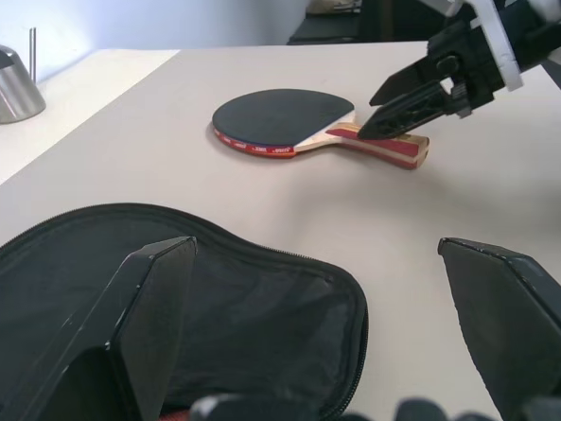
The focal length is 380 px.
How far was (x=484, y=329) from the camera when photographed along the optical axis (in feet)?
0.26

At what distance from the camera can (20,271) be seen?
26.9 cm

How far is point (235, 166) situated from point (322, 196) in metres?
0.10

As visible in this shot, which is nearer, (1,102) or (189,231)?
(189,231)

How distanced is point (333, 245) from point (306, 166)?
108mm

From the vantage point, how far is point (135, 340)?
0.210 feet

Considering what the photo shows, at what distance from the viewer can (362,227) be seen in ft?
0.91

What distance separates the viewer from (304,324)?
0.21 meters

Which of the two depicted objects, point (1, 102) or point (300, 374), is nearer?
point (300, 374)

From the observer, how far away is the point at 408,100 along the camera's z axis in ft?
0.93

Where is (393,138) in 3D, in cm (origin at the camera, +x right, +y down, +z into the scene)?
(9.3, -5.9, 30.8)

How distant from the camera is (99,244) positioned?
284 millimetres

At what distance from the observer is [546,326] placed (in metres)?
0.06

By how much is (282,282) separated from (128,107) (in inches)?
15.57

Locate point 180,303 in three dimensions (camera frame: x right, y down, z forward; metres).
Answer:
(-0.024, 0.022, 0.090)

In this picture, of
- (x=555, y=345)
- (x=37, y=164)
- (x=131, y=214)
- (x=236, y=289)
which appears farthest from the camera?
(x=37, y=164)

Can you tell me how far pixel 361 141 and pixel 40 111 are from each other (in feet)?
1.55

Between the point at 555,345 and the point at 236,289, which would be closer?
the point at 555,345

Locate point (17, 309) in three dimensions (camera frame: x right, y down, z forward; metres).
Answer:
(-0.172, 0.065, 0.244)

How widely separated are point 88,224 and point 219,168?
4.91 inches

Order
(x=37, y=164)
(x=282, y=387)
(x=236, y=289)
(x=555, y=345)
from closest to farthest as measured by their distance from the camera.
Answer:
(x=555, y=345)
(x=282, y=387)
(x=236, y=289)
(x=37, y=164)

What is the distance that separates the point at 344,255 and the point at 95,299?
8.08 inches

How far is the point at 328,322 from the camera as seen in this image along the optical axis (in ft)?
0.68
